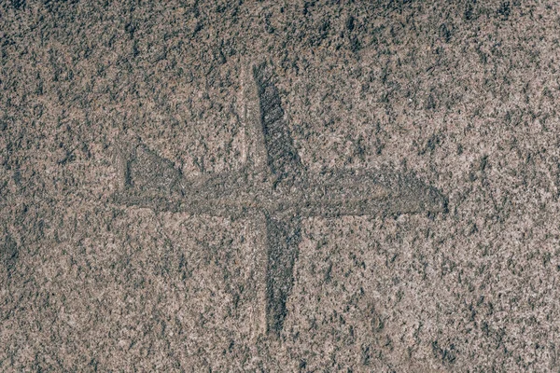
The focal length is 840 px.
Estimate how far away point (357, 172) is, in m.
0.509
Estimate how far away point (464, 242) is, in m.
0.504
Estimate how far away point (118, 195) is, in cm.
52.1
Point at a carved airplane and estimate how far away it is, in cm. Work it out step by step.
Location: (269, 192)
Edge pixels: (120, 170), (445, 209)
Size in pixels = sqrt((445 - 120)**2 + (209 - 170)**2) = 327 px
Physical size ~ 20.0 cm
Distance = focal length * physical size / size in pixels = 840 * 20.0 / 327 = 51.4 cm
